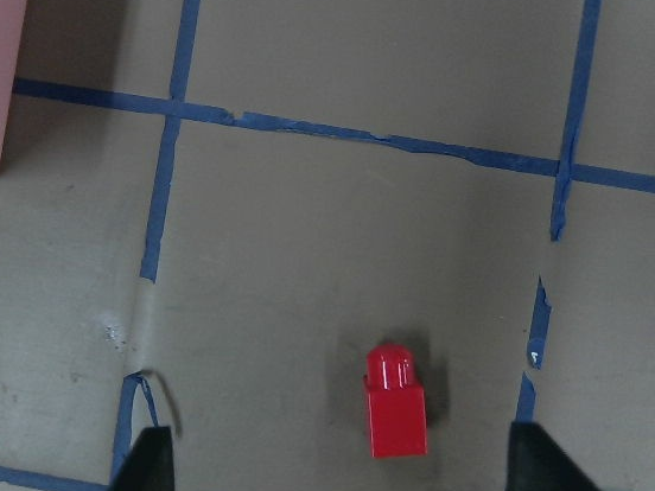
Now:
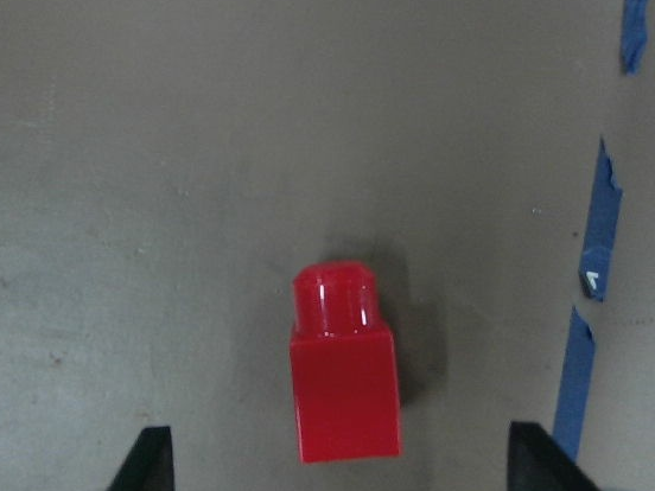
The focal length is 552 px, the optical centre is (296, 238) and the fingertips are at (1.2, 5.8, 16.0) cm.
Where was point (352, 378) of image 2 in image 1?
[401, 412]
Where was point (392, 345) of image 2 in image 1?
[422, 394]
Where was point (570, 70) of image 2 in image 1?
[522, 239]
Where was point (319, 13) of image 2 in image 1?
[381, 204]
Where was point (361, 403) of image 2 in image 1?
[406, 426]
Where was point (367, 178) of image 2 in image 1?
[405, 296]
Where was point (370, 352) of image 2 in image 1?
[411, 398]
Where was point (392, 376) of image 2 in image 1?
[422, 411]
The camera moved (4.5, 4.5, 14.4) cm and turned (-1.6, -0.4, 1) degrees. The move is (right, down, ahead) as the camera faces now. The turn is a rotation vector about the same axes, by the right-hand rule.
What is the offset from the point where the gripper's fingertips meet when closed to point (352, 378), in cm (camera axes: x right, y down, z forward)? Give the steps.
Match in image 1: (401, 412)
Lens distortion: small
Without the rotation = (401, 412) rotated by (1.6, 0.4, -1) degrees = (407, 394)
Shift in x = 407 - 352 = 55 px
Pixels from centre = 407 - 296 = 111 px
Depth = (focal length · move right - pixels from centre · move ahead) / shift = (552 · 4.5 - 111 · 14.4) / 55 = (2484 - 1598.4) / 55 = 885.6 / 55 = 16.1 cm
Right of the camera = (x - centre x) · depth / focal length = (352 - 296) · 16.1 / 552 = 1.6 cm
Down from the camera = (y - centre y) · depth / focal length = (378 - 238) · 16.1 / 552 = 4.1 cm
From the fingertips = (right, down, depth) - fingertips = (1.6, 4.1, 16.1) - (1.2, 5.8, 16.0) = (0.4, -1.7, 0.1) cm
If I closed now, would that point be between the fingertips? maybe
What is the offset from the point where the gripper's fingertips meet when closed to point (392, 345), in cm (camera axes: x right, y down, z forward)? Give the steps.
Match in image 1: (422, 394)
Lens distortion: small
Without the rotation = (422, 394) rotated by (1.6, 0.4, -1) degrees = (428, 375)
Shift in x = 428 - 392 = 36 px
Pixels from centre = 428 - 296 = 132 px
Depth = (focal length · move right - pixels from centre · move ahead) / shift = (552 · 4.5 - 132 · 14.4) / 36 = (2484 - 1900.8) / 36 = 583.2 / 36 = 16.2 cm
Right of the camera = (x - centre x) · depth / focal length = (392 - 296) · 16.2 / 552 = 2.8 cm
Down from the camera = (y - centre y) · depth / focal length = (345 - 238) · 16.2 / 552 = 3.1 cm
From the fingertips = (right, down, depth) - fingertips = (2.8, 3.1, 16.2) - (1.2, 5.8, 16.0) = (1.6, -2.7, 0.2) cm
If I closed now, would that point be between the fingertips? no
